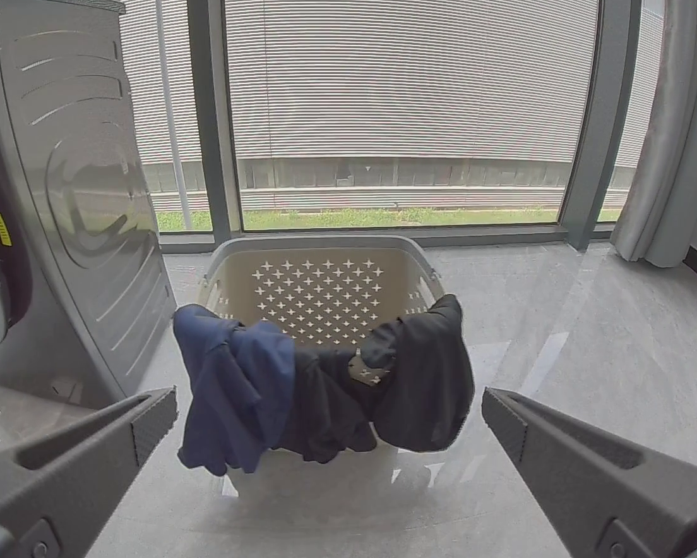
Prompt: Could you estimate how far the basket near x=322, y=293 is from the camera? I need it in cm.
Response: 68.2 centimetres

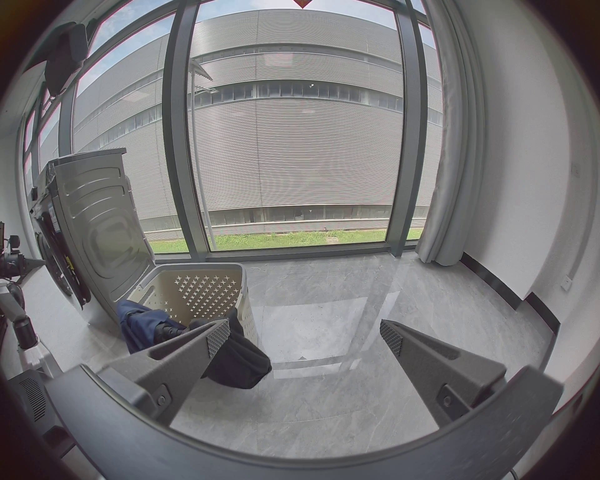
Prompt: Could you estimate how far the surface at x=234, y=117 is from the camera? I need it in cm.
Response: 77.3 centimetres

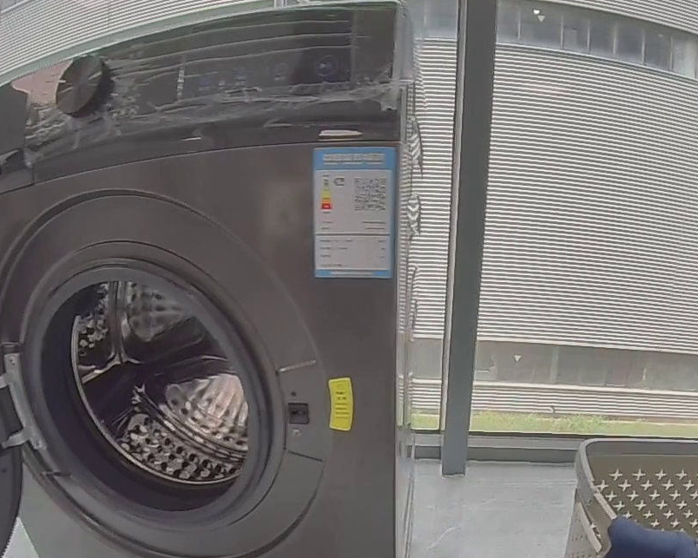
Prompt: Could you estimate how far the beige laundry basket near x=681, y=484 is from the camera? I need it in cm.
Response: 54.2 centimetres

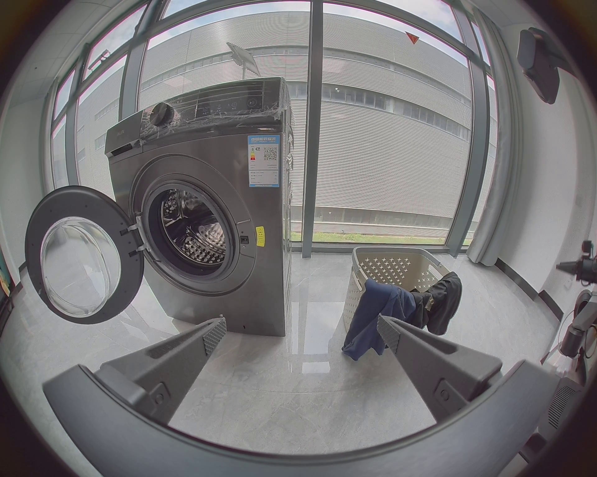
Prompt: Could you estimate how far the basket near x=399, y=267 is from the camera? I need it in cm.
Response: 66.1 centimetres

